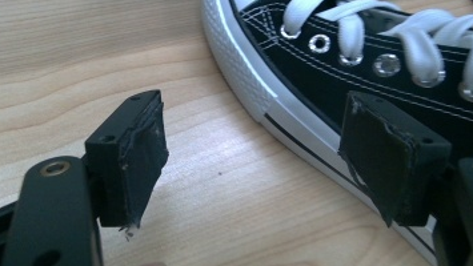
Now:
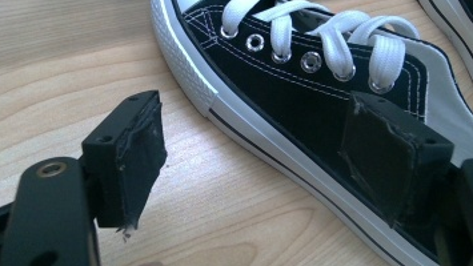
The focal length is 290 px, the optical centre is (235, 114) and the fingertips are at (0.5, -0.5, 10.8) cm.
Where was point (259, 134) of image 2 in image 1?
[322, 142]
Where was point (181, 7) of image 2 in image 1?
[239, 5]
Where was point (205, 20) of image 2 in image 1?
[265, 19]
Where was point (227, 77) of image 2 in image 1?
[288, 80]
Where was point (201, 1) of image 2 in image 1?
out of view
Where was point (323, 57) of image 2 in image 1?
[403, 60]
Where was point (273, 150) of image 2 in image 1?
[335, 161]
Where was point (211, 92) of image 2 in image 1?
[269, 96]
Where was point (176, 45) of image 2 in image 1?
[232, 45]
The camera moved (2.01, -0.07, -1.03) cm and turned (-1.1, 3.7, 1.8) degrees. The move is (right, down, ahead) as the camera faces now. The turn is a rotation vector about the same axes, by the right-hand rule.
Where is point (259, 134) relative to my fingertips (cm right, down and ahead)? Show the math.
Same point in image 1: (322, 142)
Lens distortion: small
With the camera's turn undone = (322, 142) rotated by (1.1, -3.7, -1.8) degrees = (303, 134)
Parallax in x = 303 − 259 = 44 px
Pixels from centre = 303 − 235 = 68 px
Depth = (focal length × move right − pixels from centre × move ahead) / parallax = (290 × 2.01 − 68 × (-1.03)) / 44 = (582.9 − (-70.04)) / 44 = 652.94 / 44 = 14.8 cm
Right of the camera = (x − centre x) × depth / focal length = (259 − 235) × 14.8 / 290 = 1.2 cm
Down from the camera = (y − centre y) × depth / focal length = (134 − 114) × 14.8 / 290 = 1.0 cm
Offset = (right, down, depth) − fingertips = (1.2, 1.0, 14.8) − (0.5, -0.5, 10.8) = (0.7, 1.5, 4.0) cm
Would the fingertips close on that exact spot? no
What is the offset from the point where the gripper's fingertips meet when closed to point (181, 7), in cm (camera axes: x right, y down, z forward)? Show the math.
Same point in image 1: (239, 5)
Lens distortion: small
With the camera's turn undone = (239, 5) rotated by (1.1, -3.7, -1.8) degrees = (217, -1)
Parallax in x = 217 − 181 = 36 px
Pixels from centre = 217 − 235 = -18 px
Depth = (focal length × move right − pixels from centre × move ahead) / parallax = (290 × 2.01 − (-18) × (-1.03)) / 36 = (582.9 − 18.54) / 36 = 564.36 / 36 = 15.7 cm
Right of the camera = (x − centre x) × depth / focal length = (181 − 235) × 15.7 / 290 = -2.9 cm
Down from the camera = (y − centre y) × depth / focal length = (7 − 114) × 15.7 / 290 = -5.8 cm
Offset = (right, down, depth) − fingertips = (-2.9, -5.8, 15.7) − (0.5, -0.5, 10.8) = (-3.4, -5.3, 4.9) cm
Would the fingertips close on that exact spot? no
